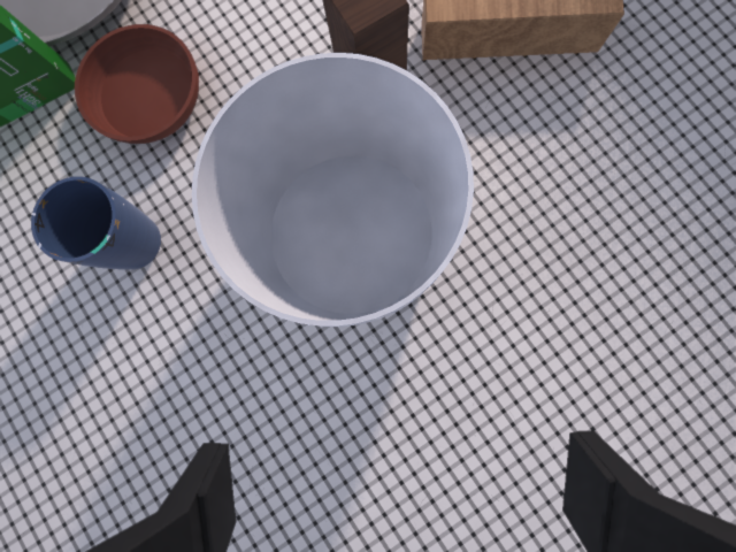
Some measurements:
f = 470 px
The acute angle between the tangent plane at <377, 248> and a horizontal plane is 0 deg.
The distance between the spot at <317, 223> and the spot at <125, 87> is 16.9 centimeters.
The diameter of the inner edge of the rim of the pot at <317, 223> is 12.2 centimeters.
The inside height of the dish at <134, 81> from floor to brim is 1.6 centimeters.
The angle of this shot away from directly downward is 9 deg.
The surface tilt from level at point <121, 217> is 89 deg.
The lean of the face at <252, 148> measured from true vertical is 4 deg.
